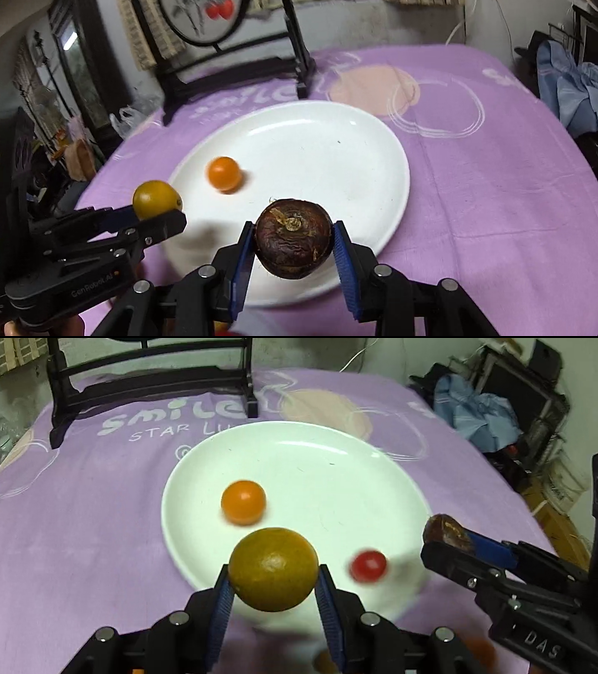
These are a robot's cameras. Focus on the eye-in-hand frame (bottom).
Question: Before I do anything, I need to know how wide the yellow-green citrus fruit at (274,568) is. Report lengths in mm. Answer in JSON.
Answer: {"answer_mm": 41}

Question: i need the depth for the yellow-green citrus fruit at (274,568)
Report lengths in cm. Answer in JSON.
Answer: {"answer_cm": 10.6}

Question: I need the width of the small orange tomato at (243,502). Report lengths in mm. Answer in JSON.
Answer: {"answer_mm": 39}

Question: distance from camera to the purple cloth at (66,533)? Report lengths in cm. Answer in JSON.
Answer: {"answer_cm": 19.5}

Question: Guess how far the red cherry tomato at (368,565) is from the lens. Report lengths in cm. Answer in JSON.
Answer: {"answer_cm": 18.2}

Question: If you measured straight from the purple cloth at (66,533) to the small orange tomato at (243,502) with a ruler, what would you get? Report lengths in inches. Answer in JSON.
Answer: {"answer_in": 7.4}

